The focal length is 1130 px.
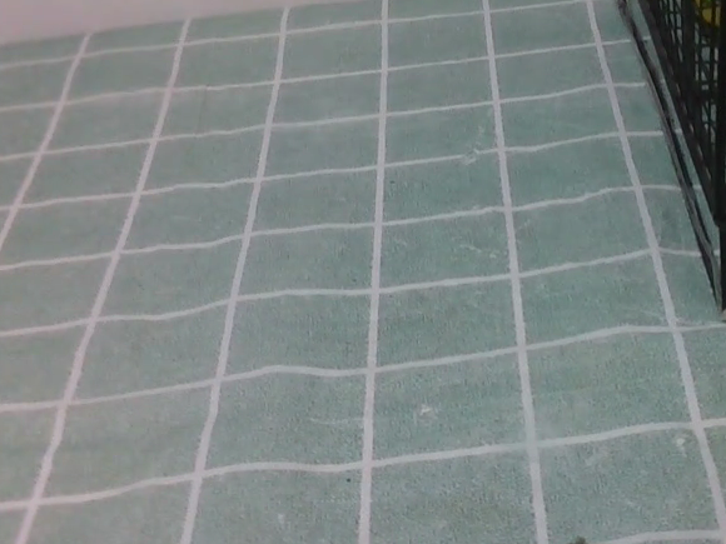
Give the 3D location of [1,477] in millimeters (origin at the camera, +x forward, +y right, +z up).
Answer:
(339, -102, -59)

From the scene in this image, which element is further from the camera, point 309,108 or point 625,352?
point 309,108

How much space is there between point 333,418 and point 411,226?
0.323 feet

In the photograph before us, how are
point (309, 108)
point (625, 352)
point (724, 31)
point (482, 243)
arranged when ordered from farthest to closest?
point (309, 108) > point (482, 243) > point (625, 352) > point (724, 31)

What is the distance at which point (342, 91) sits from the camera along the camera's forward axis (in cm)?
49.8

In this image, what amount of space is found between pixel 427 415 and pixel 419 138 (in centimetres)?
16.1

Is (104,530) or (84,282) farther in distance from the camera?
(84,282)

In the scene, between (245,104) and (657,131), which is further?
(245,104)

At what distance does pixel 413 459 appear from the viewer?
31.5 centimetres

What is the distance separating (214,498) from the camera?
31.6 cm

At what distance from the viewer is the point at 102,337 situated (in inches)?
15.18

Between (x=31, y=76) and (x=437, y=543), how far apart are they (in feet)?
1.148

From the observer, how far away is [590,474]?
0.298m

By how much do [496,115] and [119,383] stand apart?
190 millimetres

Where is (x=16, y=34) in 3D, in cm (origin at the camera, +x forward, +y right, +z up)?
(58.6, -16.4, 11.3)

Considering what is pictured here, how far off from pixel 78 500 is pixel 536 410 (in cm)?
13.0

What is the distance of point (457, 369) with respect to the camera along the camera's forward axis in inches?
13.46

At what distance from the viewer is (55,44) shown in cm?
57.7

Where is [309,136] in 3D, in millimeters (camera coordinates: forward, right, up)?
(473, -21, 55)

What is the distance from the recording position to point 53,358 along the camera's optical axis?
380 mm

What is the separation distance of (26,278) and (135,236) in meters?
0.040

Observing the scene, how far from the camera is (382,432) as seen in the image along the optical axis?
1.071 feet

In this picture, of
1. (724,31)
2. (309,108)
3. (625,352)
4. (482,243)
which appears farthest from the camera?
(309,108)
